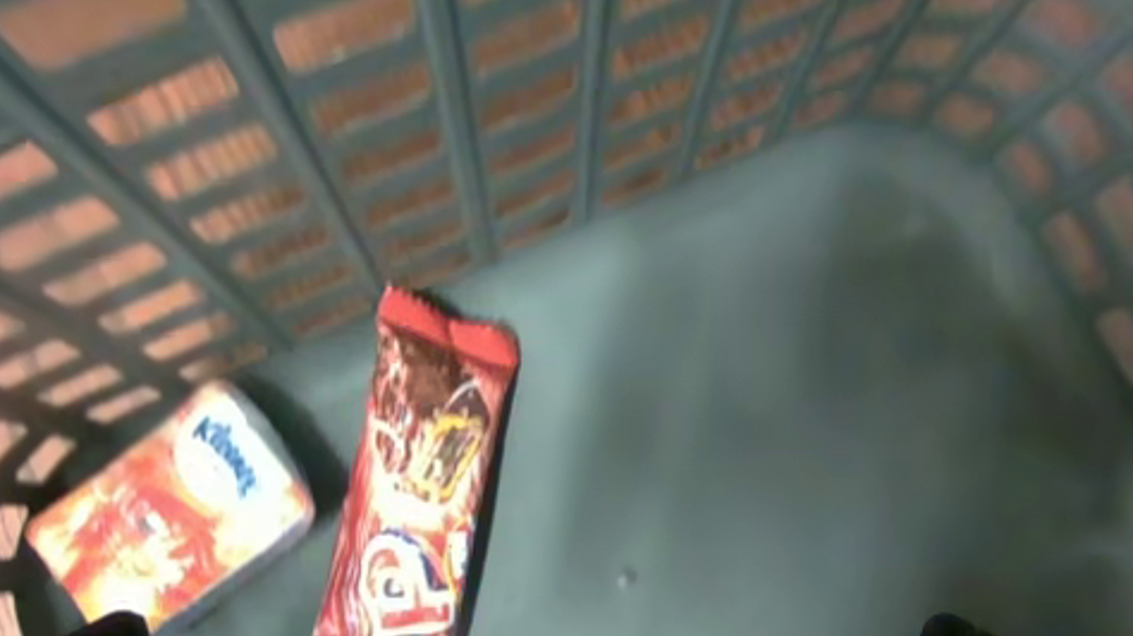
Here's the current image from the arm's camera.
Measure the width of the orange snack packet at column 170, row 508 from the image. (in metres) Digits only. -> 0.052
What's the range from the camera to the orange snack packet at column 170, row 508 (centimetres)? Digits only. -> 23.2
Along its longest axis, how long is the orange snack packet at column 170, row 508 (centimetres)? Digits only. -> 7.7
